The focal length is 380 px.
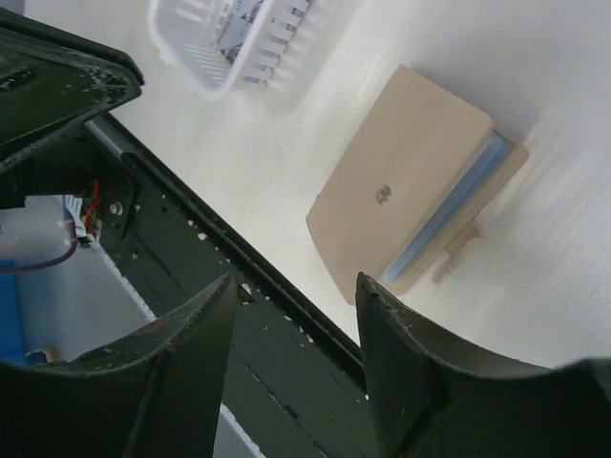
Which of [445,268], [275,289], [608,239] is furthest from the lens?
[275,289]

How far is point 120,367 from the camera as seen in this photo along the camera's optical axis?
0.06 meters

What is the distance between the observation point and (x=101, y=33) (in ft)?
1.26

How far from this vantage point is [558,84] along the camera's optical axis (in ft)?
0.54

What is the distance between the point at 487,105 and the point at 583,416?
17.7 centimetres

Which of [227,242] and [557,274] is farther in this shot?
[227,242]

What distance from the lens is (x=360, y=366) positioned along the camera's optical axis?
24.4cm

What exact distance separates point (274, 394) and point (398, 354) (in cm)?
22.6

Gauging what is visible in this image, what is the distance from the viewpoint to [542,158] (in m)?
0.17

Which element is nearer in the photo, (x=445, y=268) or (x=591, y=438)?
(x=591, y=438)

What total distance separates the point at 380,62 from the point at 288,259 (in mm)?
140

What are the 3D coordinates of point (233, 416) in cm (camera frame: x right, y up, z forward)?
(-6.2, -15.9, 32.1)

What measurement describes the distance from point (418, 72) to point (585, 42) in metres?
0.07

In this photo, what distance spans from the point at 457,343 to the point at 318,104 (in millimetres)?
191

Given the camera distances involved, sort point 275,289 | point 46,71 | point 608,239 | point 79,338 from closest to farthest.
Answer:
1. point 46,71
2. point 608,239
3. point 275,289
4. point 79,338

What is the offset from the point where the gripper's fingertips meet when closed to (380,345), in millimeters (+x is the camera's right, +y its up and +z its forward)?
(25, -13, -42)

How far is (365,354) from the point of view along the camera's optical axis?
0.13 meters

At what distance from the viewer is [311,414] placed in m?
0.27

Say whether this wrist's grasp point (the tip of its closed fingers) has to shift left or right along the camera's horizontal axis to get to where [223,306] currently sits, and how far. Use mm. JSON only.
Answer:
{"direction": "left", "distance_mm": 24}

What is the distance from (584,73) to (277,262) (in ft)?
0.67

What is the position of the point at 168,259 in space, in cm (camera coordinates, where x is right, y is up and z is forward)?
(-12.8, -2.5, 35.0)

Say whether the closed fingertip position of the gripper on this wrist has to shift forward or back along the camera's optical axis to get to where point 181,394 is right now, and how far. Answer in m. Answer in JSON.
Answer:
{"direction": "back", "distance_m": 0.067}

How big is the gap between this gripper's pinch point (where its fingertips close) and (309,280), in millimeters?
112

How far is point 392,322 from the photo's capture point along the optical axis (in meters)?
0.10

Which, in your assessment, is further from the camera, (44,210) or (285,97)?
(44,210)

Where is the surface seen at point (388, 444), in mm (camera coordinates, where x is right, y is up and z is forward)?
(22, -56, 99)

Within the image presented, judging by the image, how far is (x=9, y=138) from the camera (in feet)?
0.48
